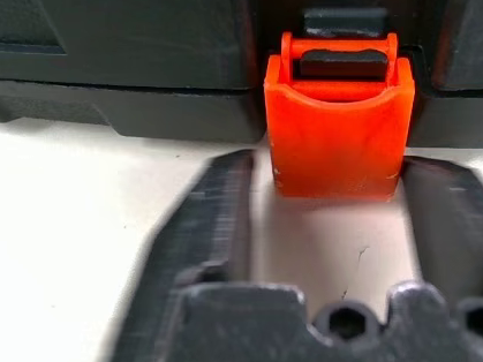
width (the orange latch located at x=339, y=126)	0.026m
